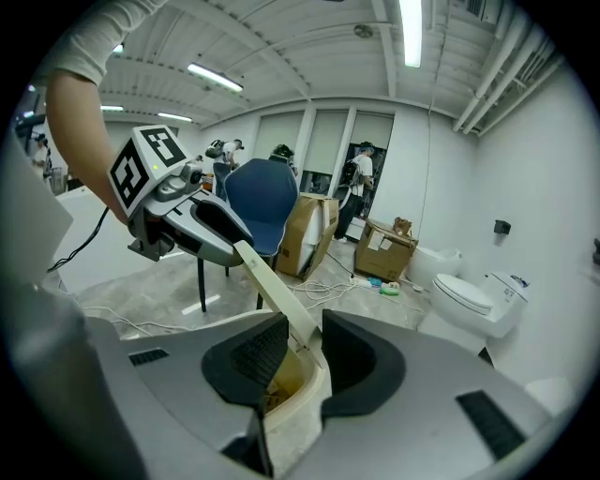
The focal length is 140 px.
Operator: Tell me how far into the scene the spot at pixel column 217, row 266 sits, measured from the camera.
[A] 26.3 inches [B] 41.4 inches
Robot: [B] 41.4 inches
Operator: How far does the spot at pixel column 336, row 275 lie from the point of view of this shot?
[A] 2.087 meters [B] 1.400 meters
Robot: [B] 1.400 meters
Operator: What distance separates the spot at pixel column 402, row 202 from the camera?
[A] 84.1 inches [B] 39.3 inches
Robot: [A] 84.1 inches
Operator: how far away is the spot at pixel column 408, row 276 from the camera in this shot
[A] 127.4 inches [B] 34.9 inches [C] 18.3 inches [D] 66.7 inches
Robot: [D] 66.7 inches
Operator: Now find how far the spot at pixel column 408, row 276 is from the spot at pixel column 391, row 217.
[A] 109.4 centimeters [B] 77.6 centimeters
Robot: [A] 109.4 centimeters
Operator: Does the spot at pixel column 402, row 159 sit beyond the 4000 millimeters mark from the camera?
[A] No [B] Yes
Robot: [A] No
